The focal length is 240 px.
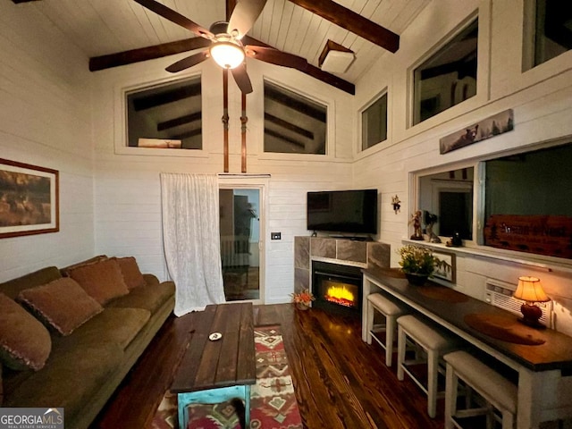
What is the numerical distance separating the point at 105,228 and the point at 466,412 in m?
4.57

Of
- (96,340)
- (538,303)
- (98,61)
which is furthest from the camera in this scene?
(98,61)

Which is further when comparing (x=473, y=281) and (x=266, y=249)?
(x=266, y=249)

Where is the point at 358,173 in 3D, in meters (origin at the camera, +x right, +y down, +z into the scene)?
(1.23, -0.69, 4.14)

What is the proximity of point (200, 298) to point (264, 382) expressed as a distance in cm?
204

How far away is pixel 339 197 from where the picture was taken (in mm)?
3736

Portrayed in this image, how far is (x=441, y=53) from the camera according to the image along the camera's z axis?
2.52 metres

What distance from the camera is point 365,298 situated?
285cm

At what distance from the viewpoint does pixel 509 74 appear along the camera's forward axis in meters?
1.78

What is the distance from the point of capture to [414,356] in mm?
2631

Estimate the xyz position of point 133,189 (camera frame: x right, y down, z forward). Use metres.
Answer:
(-2.32, -0.37, 3.73)

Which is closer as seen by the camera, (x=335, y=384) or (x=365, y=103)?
(x=335, y=384)

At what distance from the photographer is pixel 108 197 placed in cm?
367

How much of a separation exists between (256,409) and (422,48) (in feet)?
12.3

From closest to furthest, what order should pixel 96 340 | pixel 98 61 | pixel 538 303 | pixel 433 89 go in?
pixel 538 303 → pixel 96 340 → pixel 433 89 → pixel 98 61

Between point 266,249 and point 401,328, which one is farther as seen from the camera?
point 266,249

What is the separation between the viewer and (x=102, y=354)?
1776 millimetres

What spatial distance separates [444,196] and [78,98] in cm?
471

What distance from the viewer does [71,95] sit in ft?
10.3

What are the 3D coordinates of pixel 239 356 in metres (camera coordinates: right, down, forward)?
(-0.35, 1.05, 1.81)

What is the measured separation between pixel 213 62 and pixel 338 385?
4631mm

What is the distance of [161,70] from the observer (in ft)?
12.6

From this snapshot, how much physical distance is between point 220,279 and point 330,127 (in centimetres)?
314
